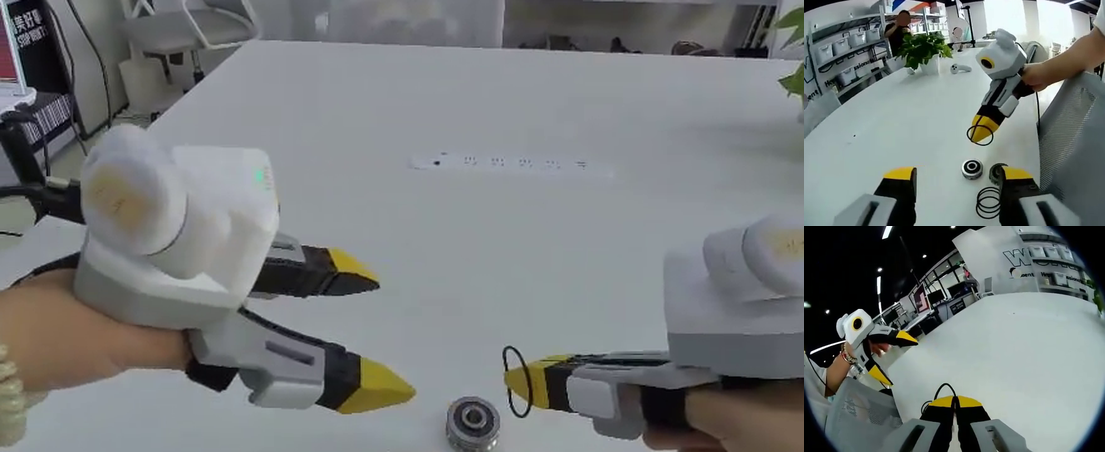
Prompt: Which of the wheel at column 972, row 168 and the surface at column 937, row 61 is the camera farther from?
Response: The surface at column 937, row 61

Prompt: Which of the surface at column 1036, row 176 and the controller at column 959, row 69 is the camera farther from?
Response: The controller at column 959, row 69

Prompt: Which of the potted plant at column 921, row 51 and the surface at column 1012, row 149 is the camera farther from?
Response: The potted plant at column 921, row 51

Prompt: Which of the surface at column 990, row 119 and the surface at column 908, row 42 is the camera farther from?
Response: The surface at column 908, row 42

